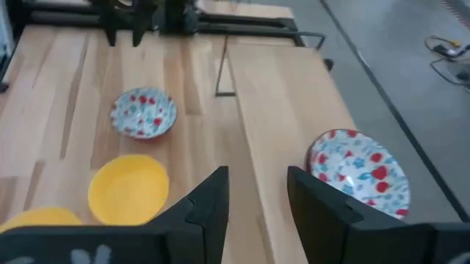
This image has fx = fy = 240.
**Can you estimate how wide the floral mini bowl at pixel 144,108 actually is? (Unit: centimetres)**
About 11.9 cm across.

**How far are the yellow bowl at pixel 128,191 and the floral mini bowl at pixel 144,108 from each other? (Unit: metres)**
0.170 m

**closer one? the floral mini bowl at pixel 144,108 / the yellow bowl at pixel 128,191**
Looks like the yellow bowl.

